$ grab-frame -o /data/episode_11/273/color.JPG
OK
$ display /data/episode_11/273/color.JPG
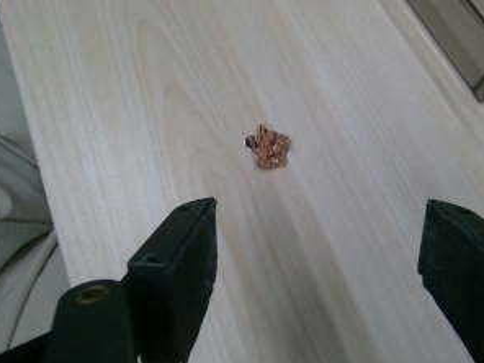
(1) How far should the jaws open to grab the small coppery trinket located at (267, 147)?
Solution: Approx. 2.1 cm
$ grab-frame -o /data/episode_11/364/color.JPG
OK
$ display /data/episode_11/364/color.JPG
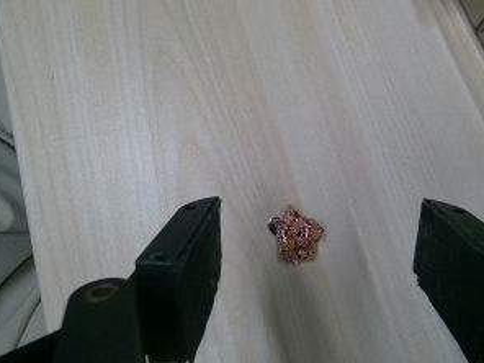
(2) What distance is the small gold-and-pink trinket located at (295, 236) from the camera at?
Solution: Approx. 13.6 cm
